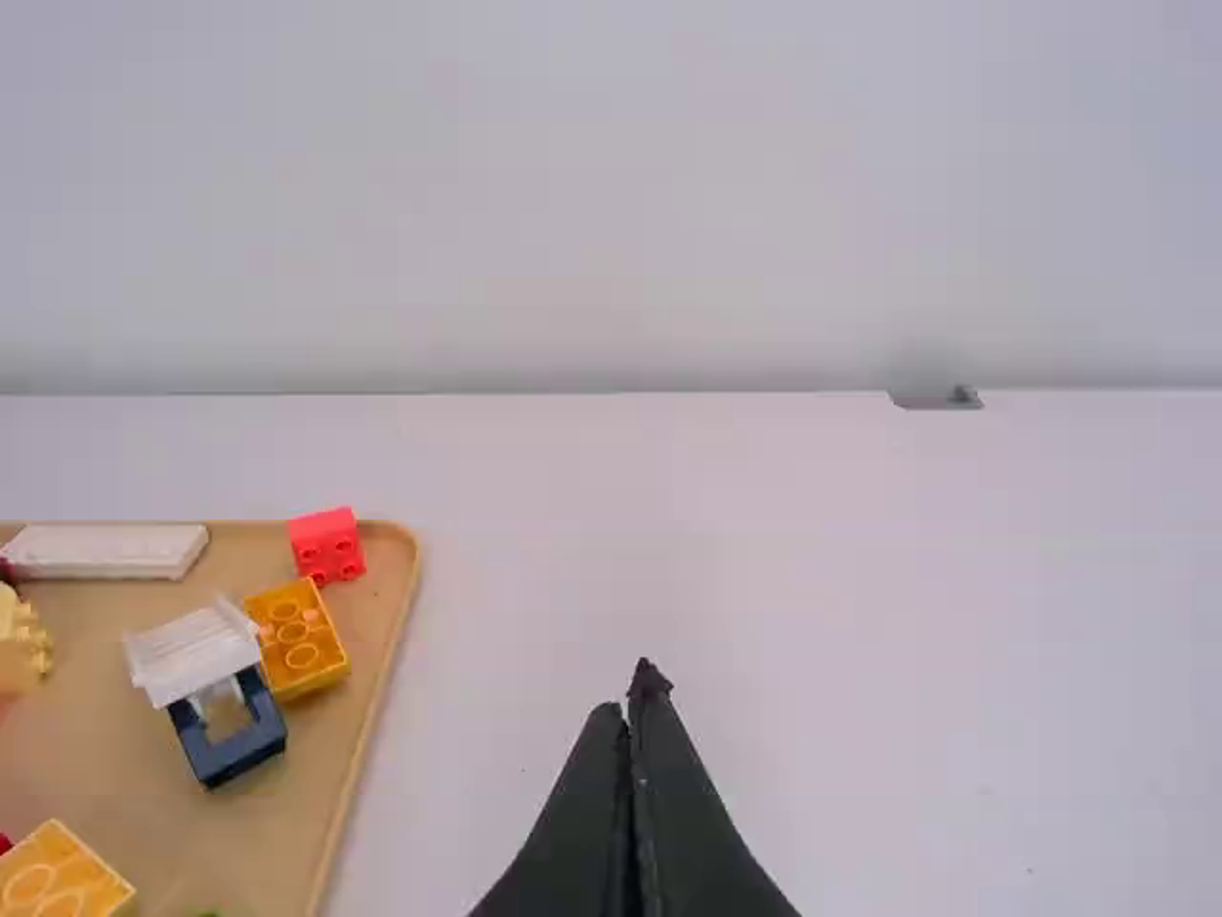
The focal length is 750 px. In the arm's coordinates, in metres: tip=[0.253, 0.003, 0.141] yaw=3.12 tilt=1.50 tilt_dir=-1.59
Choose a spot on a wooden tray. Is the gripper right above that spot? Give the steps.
Wooden tray: at (268, 831)
Going straight down, the gripper lands: below the picture
Error right in the picture ≈ -0.133 m
Error up in the picture ≈ 0.103 m
Picture right, in the arm's axes = (cos(yaw), sin(yaw)) = (cos(3.12), sin(3.12)) = (-1.000, 0.022)
Picture up, in the arm's axes = (-sin(yaw), cos(yaw)) = (-0.022, -1.000)
Move = error right × picture right + error up × picture up = -0.133 × (-1.000, 0.022) + 0.103 × (-0.022, -1.000) = (0.131, -0.106) m
New position = tip + move = (0.253, 0.003) + (0.131, -0.106) = (0.384, -0.103) m
Distance to move = √(0.131² + (-0.106)²) = 0.169 m
Lined up (within 0.02 m)? 0.169 ≥ 0.02, so no
